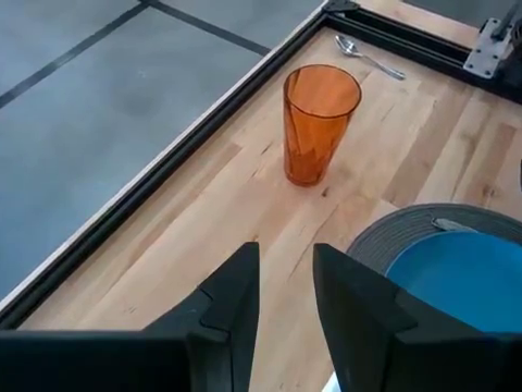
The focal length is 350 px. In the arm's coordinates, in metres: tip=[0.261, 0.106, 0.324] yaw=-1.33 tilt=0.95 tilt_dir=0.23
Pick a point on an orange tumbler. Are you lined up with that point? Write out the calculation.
Orange tumbler: pixel (321, 88)
Going straight down, the gripper lands at: (261, 387)
Gap right in the picture ≈ 0.080 m
Gap up in the picture ≈ 0.330 m
Picture right, in the arm's axes = (cos(yaw), sin(yaw)) = (cos(-1.33), sin(-1.33)) = (0.238, -0.971)
Picture up, in the arm's axes = (-sin(yaw), cos(yaw)) = (0.971, 0.238)
Move = gap right × picture right + gap up × picture up = 0.080 × (0.238, -0.971) + 0.330 × (0.971, 0.238) = (0.339, 0.001) m
New position = tip + move = (0.261, 0.106) + (0.339, 0.001) = (0.600, 0.107) m
Distance to move = √(0.339² + 0.001²) = 0.339 m
Lined up (within 0.02 m)? 0.339 ≥ 0.02, so no
